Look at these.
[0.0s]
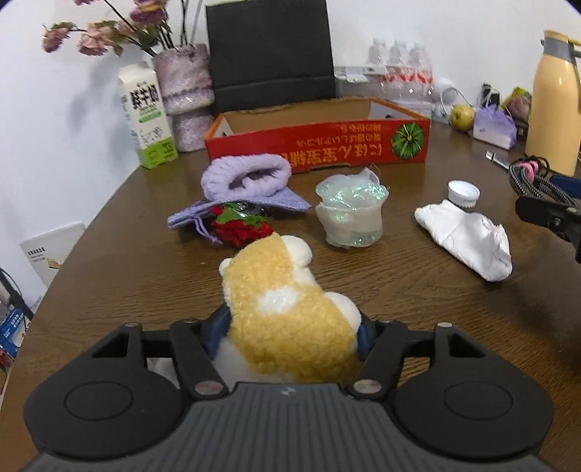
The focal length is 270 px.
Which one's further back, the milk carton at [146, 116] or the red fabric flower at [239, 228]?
the milk carton

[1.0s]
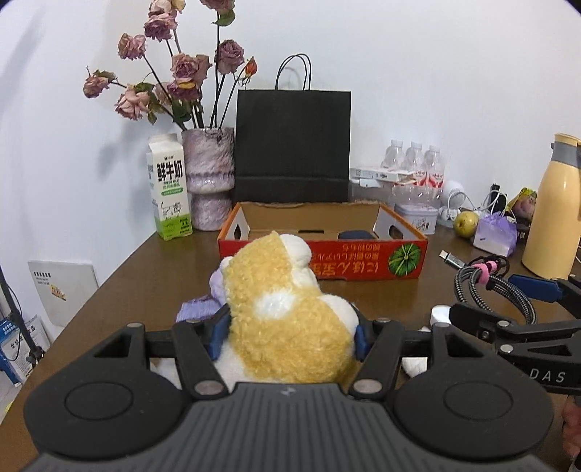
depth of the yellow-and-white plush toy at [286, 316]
0.109 meters

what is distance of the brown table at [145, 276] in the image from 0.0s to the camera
0.232 meters

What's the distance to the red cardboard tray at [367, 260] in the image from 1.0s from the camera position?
0.401 meters

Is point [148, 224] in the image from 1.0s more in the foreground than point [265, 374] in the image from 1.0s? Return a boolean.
false

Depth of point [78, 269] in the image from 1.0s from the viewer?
0.769 meters

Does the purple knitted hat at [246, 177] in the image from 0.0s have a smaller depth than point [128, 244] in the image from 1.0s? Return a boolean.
true

